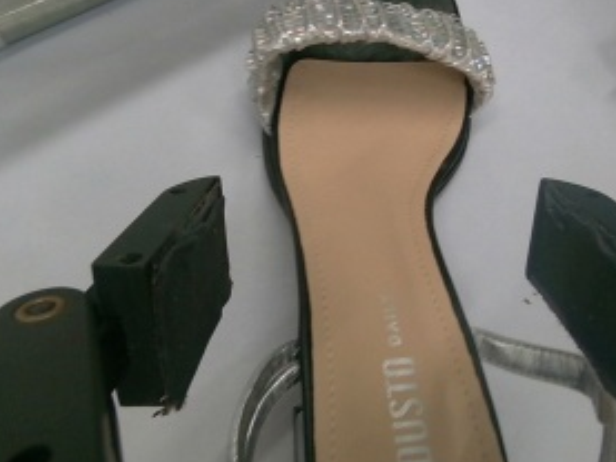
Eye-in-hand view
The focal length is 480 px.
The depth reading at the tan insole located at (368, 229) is 15.8 cm.
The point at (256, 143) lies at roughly 20.0 cm from the camera.
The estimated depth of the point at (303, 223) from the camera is 15.9 cm.
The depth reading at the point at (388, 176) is 17.5 cm.
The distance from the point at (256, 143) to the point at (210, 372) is 9.0 cm.
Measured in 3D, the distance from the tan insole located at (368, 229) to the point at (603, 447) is 12.4 cm.
